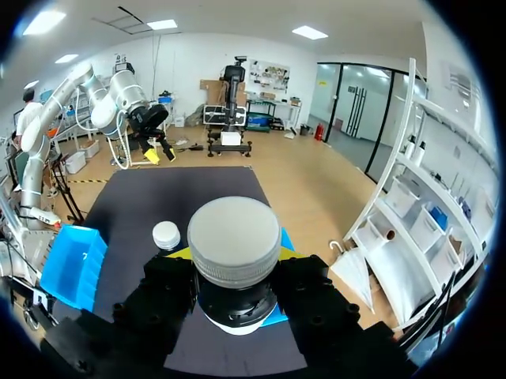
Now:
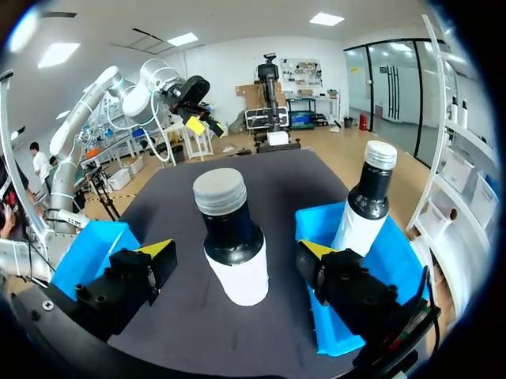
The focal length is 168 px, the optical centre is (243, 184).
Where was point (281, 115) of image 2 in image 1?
[238, 115]
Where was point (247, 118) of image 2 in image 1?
[204, 113]
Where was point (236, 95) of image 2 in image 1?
[199, 88]
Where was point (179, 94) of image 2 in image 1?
[141, 121]
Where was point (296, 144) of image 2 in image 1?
[247, 147]
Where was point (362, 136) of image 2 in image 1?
[316, 146]
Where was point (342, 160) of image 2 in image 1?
[290, 167]
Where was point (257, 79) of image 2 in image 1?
[222, 77]
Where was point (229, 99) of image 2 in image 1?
[192, 91]
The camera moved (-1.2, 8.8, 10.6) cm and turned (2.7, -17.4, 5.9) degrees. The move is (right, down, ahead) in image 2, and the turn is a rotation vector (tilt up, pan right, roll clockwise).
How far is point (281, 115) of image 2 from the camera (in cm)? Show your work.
Same point in image 1: (238, 115)
Lens distortion: too large to triangulate
Estimated depth ≈ 325.0 cm
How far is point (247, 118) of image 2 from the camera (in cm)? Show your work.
Same point in image 1: (204, 113)
Lens distortion: too large to triangulate
Estimated depth ≈ 340.5 cm
